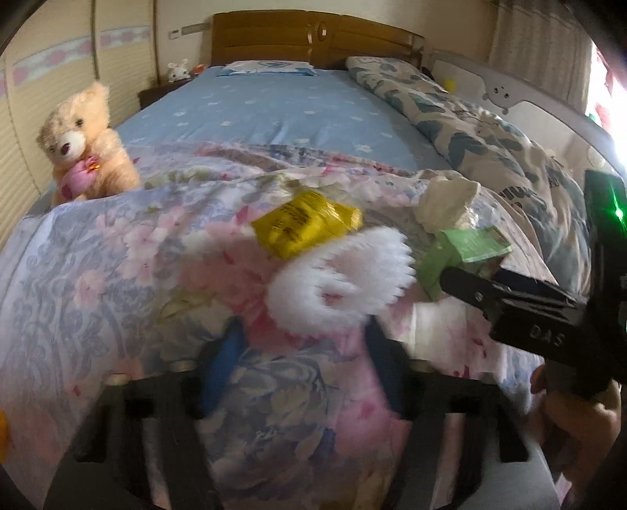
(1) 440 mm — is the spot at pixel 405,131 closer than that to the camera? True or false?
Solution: False
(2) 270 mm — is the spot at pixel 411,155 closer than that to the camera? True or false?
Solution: False
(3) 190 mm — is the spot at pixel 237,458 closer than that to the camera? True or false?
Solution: True
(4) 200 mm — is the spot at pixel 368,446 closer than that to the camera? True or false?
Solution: True
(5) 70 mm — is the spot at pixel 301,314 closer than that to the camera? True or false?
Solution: False
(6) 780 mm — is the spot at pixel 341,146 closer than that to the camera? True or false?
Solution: True
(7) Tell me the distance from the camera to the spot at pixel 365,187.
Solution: 261 mm.
